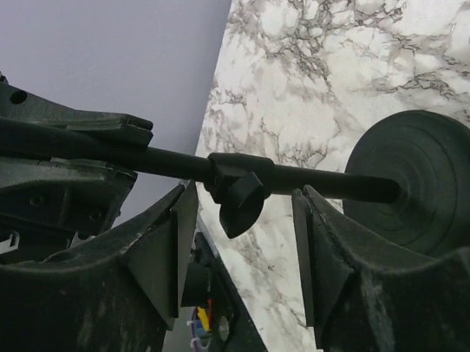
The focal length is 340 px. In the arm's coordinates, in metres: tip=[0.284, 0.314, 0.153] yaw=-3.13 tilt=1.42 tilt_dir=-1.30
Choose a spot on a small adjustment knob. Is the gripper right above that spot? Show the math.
Small adjustment knob: pixel (239, 199)
Spot straight below the gripper: (246, 193)
Gap right in the image: about 0.006 m (measured parallel to the ground, though from here the point appears left of the landing spot)
Gap up in the image: about -0.005 m
Image right, in the arm's axes = (cos(yaw), sin(yaw)) = (cos(-3.13), sin(-3.13)) = (-1.000, -0.012)
Image up, in the arm's axes = (-sin(yaw), cos(yaw)) = (0.012, -1.000)
Move = gap right * image right + gap up * image up = 0.006 * (-1.000, -0.012) + (-0.005) * (0.012, -1.000) = (-0.006, 0.005) m
New position = tip + move = (0.284, 0.314) + (-0.006, 0.005) = (0.278, 0.319) m
Distance to move = sqrt((-0.006)^2 + 0.005^2) = 0.008 m
Lined up (within 0.02 m)? 0.008 < 0.02, so yes
